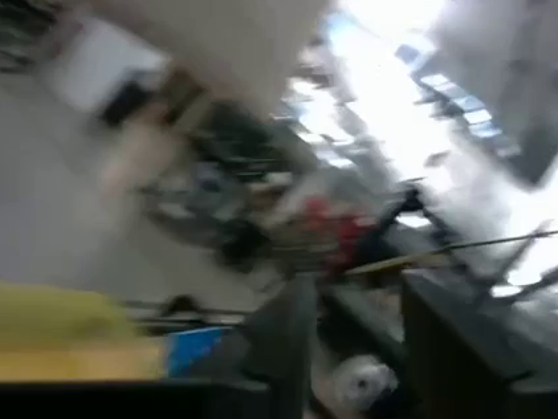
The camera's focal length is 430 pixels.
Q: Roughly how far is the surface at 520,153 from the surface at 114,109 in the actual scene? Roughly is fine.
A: Approximately 3.5m.
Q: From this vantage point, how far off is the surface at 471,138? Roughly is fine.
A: Depth: 3.1m.
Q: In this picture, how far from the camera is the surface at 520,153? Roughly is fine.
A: Depth: 3.0m.
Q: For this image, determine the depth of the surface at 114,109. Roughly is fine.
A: Somewhere near 4.2m.
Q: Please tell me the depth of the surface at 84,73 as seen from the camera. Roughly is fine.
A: The depth is 4.2m.
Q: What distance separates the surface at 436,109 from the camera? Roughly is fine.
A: Its depth is about 3.2m.
